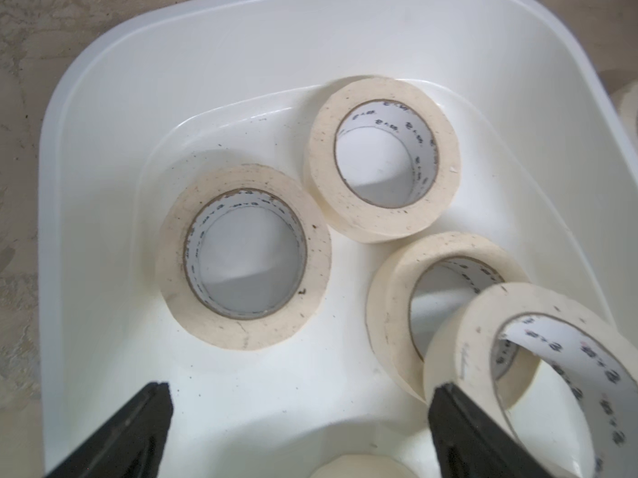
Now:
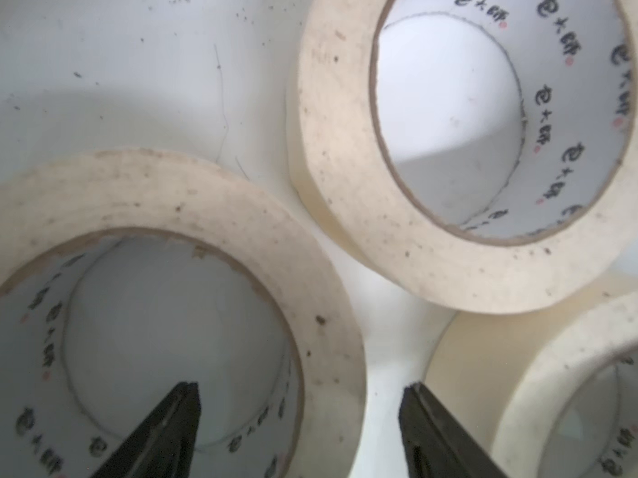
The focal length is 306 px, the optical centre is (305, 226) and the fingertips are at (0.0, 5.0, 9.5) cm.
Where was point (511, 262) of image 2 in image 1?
[390, 214]
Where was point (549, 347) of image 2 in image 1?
[409, 251]
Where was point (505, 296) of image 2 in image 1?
[388, 228]
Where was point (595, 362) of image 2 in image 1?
[431, 260]
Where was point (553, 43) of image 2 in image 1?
[415, 139]
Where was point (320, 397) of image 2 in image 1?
[313, 256]
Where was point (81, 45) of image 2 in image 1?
[223, 134]
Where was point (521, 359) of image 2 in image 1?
[399, 258]
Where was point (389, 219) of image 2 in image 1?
[340, 194]
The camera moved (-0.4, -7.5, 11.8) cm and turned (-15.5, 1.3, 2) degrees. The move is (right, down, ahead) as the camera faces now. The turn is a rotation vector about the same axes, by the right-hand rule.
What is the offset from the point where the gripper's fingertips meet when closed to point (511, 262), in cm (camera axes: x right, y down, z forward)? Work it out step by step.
Match in image 1: (390, 214)
Lens distortion: small
Corrected for the turn = (390, 214) rotated by (15.5, -1.3, -2) degrees = (385, 125)
Shift in y = 125 - 262 = -137 px
Pixels from centre = 125 - 226 = -101 px
Depth = (focal length * move down - pixels from centre * move ahead) / shift = (306 * (-7.5) - (-101) * 11.8) / (-137) = (-2295 - (-1191.8)) / (-137) = -1103.2 / (-137) = 8.1 cm
Right of the camera = (x - centre x) * depth / focal length = (511 - 305) * 8.1 / 306 = 5.5 cm
Down from the camera = (y - centre y) * depth / focal length = (262 - 226) * 8.1 / 306 = 1.0 cm
From the fingertips = (right, down, depth) - fingertips = (5.5, 1.0, 8.1) - (0.0, 5.0, 9.5) = (5.5, -4.0, -1.4) cm
Would the fingertips close on that exact spot? no
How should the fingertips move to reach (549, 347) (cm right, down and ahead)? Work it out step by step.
Match in image 1: (409, 251)
Lens distortion: small
Corrected for the turn = (409, 251) rotated by (15.5, -1.3, -2) degrees = (402, 164)
Shift in y = 164 - 347 = -183 px
Pixels from centre = 164 - 226 = -62 px
Depth = (focal length * move down - pixels from centre * move ahead) / shift = (306 * (-7.5) - (-62) * 11.8) / (-183) = (-2295 - (-731.6)) / (-183) = -1563.4 / (-183) = 8.5 cm
Right of the camera ~ 6.8 cm
Down from the camera ~ 3.2 cm
From the fingertips = (right, down, depth) - fingertips = (6.8, 3.2, 8.5) - (0.0, 5.0, 9.5) = (6.8, -1.8, -1.0) cm
Would the fingertips close on that exact spot? no
